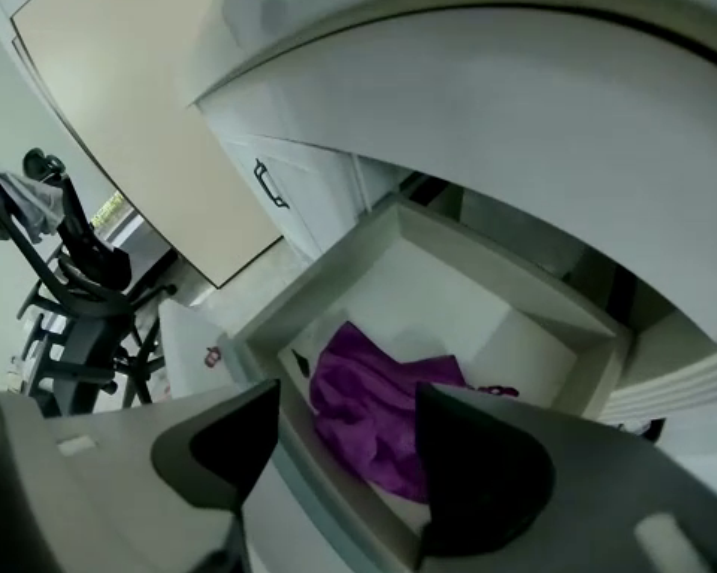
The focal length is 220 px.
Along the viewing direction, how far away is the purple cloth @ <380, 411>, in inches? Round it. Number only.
7

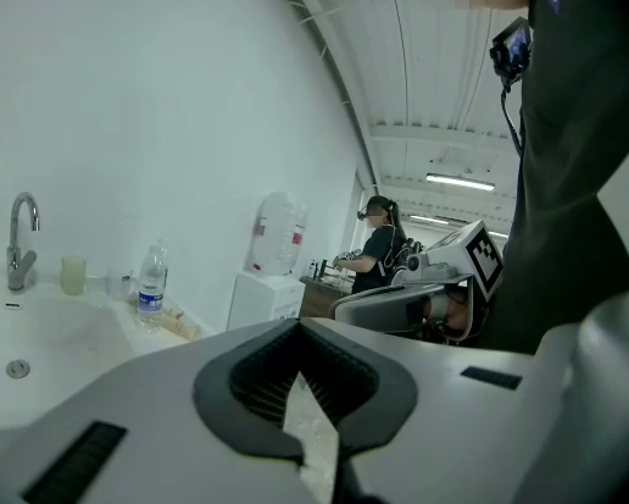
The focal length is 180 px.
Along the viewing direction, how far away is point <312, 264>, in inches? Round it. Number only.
72

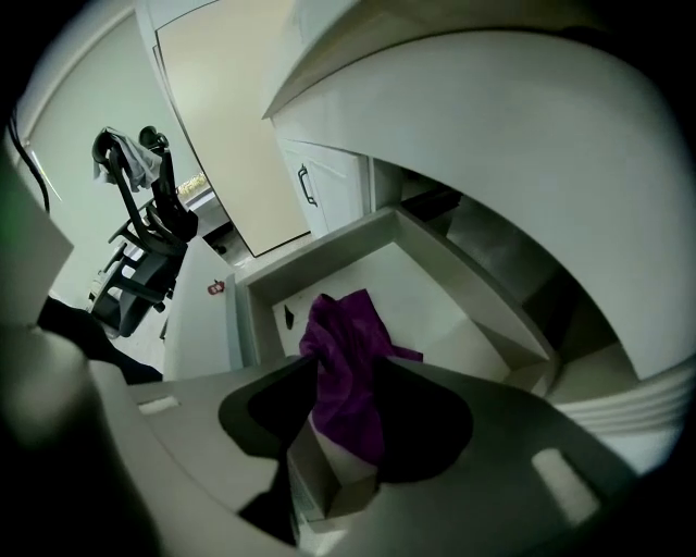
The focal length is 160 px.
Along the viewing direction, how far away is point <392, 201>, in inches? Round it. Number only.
9

